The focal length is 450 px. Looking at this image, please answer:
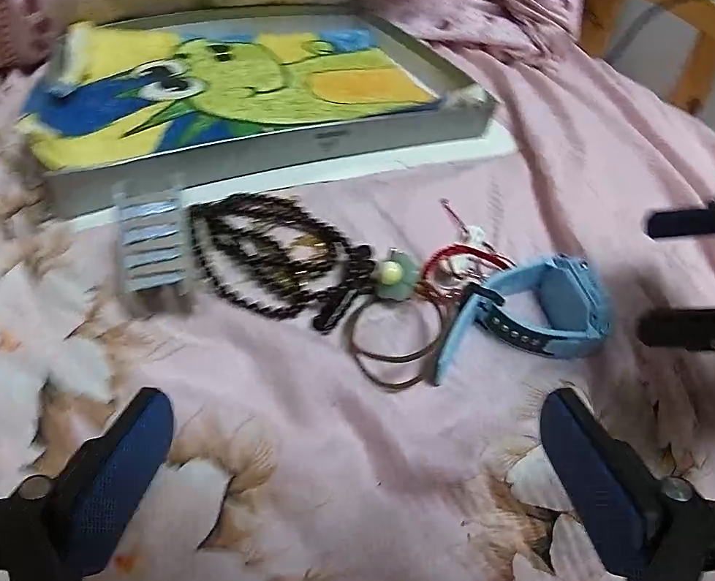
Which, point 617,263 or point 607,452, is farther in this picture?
point 617,263

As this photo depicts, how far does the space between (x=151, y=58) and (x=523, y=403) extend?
41.7 cm

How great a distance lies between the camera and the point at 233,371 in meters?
0.179

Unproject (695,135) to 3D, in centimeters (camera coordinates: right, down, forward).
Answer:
(43.8, -19.2, 43.2)

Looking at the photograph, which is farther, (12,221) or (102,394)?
(12,221)

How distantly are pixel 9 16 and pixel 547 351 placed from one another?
49.8cm

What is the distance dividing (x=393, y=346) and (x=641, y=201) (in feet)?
0.910

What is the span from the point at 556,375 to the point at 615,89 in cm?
45.4

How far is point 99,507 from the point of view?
0.071 m

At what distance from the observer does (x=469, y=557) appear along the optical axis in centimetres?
14.3

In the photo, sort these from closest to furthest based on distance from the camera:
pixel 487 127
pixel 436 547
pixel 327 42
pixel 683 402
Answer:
pixel 436 547
pixel 683 402
pixel 487 127
pixel 327 42

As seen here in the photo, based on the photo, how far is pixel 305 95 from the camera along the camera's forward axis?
0.351m

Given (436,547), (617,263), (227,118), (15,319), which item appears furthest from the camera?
(227,118)

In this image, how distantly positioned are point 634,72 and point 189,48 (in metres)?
0.607

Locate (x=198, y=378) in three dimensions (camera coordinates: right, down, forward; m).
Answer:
(-0.065, 0.036, 0.173)

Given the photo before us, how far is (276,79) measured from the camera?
36.3cm

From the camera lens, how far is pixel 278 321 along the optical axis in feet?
0.662

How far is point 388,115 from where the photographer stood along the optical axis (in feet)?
0.945

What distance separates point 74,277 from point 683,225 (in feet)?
1.098

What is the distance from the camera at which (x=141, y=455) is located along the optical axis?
0.093 metres

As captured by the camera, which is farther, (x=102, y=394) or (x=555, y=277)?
(x=555, y=277)

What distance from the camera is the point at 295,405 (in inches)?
6.87

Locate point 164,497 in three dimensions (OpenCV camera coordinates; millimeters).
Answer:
(-68, 75, 139)
